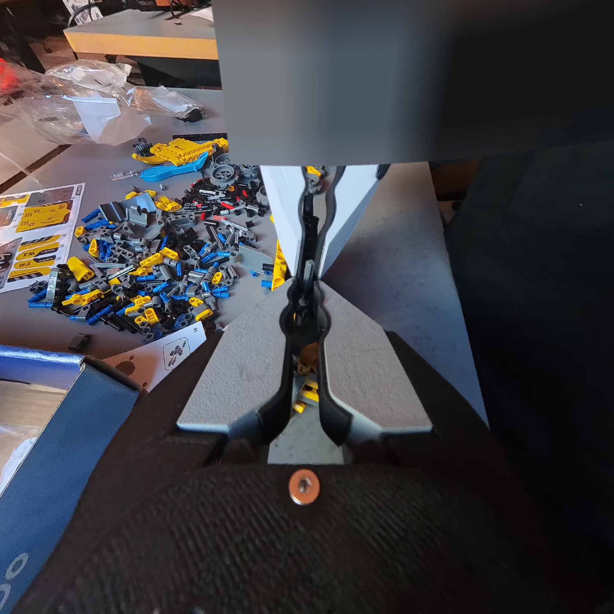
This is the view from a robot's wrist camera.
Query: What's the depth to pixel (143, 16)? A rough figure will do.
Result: 25 inches
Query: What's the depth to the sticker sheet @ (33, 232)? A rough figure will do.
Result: 12 inches
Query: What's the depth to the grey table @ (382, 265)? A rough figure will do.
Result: 11 inches
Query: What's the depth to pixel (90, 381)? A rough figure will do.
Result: 6 inches
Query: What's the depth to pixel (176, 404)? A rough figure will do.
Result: 3 inches
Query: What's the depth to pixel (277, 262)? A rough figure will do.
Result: 8 inches
